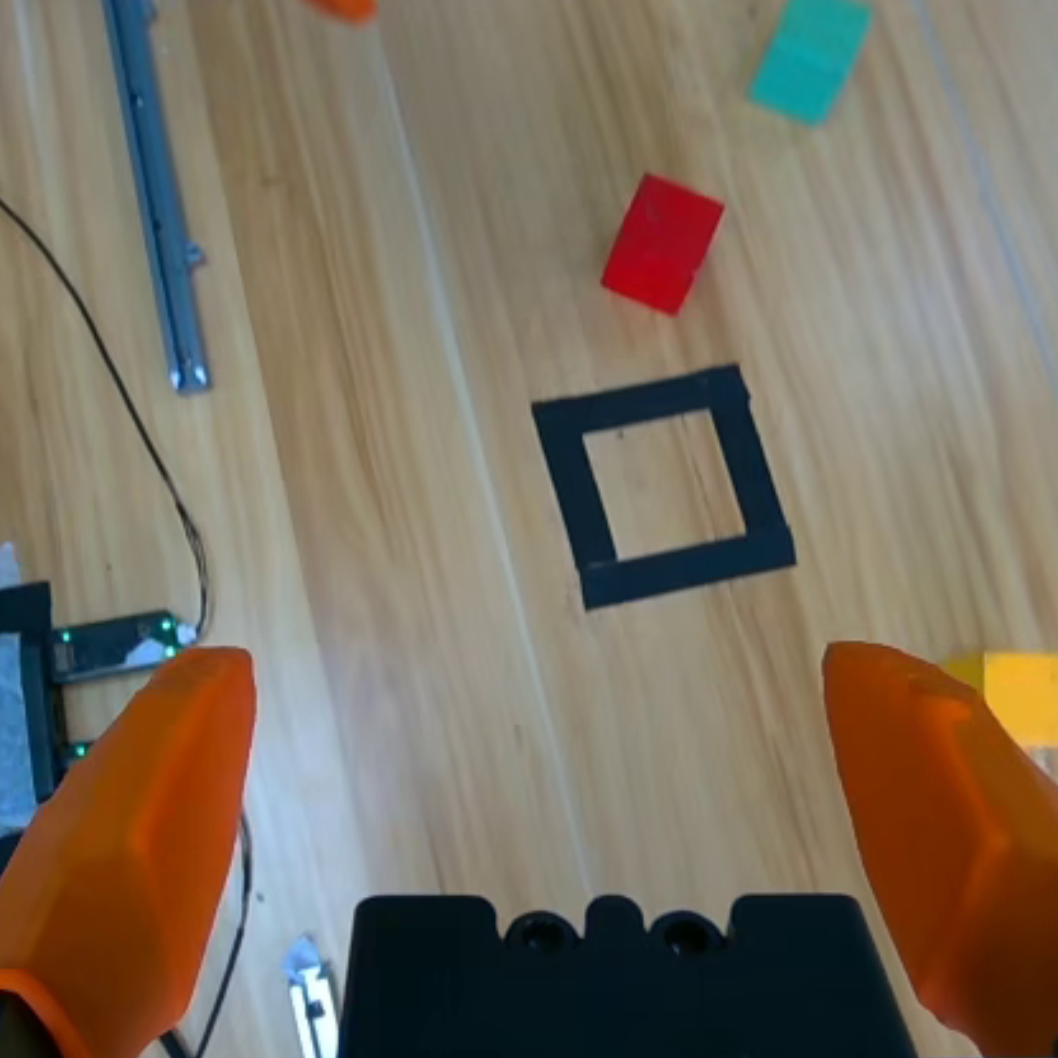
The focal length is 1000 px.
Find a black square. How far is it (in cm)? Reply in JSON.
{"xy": [718, 392], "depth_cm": 47.5}
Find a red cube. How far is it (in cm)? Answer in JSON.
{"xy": [667, 232], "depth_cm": 44.3}
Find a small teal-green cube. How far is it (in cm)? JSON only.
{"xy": [820, 31], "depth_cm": 46.9}
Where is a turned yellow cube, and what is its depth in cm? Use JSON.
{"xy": [1028, 690], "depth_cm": 41.8}
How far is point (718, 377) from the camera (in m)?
0.476
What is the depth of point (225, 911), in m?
0.416
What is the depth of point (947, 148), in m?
0.510
